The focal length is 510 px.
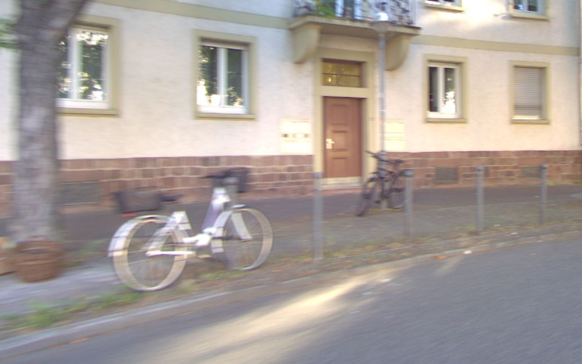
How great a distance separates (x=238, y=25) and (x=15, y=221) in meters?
6.62

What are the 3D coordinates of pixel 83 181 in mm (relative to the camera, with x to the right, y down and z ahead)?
(-3771, -30, 9381)

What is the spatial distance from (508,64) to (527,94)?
116 cm

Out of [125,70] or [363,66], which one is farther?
[363,66]

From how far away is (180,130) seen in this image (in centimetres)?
1036

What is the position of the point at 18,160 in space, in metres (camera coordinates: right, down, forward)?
(-3.03, -0.24, 5.74)

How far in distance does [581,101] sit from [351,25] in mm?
8360

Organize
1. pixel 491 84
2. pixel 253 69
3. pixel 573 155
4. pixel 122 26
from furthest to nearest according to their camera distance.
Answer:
pixel 573 155 → pixel 491 84 → pixel 253 69 → pixel 122 26

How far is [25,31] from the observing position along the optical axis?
18.2 ft

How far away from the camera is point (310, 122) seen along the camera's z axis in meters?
12.0

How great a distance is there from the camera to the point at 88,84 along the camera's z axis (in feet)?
32.4

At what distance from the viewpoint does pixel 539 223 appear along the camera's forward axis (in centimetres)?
837

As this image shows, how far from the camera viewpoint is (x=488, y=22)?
1395 centimetres

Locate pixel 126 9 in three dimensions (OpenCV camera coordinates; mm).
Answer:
(-3175, -3188, 9614)

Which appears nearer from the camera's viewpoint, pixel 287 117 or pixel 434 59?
pixel 287 117

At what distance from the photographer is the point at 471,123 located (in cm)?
1395

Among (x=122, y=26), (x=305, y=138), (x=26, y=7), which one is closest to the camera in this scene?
(x=26, y=7)

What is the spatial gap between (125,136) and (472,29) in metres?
9.74

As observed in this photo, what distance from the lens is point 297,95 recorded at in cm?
1175

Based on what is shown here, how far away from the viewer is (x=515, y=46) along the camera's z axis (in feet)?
46.8

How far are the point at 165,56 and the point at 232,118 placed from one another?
1886mm

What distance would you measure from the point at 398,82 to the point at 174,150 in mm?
6107

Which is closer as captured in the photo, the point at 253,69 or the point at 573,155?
the point at 253,69
